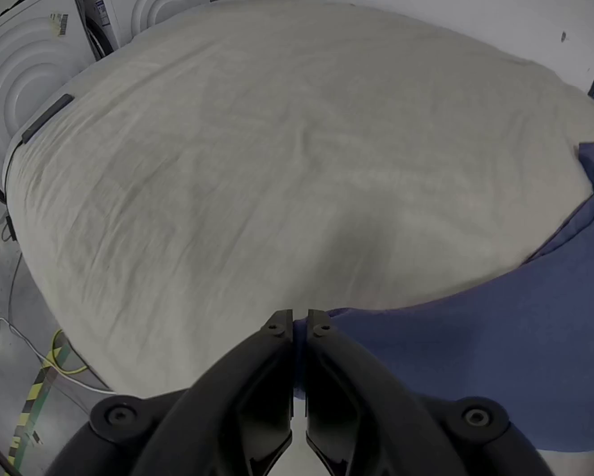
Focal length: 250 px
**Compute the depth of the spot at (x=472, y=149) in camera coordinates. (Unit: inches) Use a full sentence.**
Along the camera's viewing axis, the spot at (x=472, y=149) is 9.4 in out.

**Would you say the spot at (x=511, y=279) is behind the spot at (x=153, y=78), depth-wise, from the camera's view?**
No

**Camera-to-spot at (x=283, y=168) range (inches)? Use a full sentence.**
The estimated depth of the spot at (x=283, y=168) from the camera is 9.1 in.

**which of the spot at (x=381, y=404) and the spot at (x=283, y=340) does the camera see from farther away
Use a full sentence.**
When the spot at (x=381, y=404) and the spot at (x=283, y=340) are compared by camera distance, the farther is the spot at (x=283, y=340).

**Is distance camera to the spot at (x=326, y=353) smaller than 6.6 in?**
Yes

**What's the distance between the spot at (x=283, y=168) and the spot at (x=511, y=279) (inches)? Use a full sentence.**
The distance of the spot at (x=283, y=168) from the spot at (x=511, y=279) is about 9.2 in.

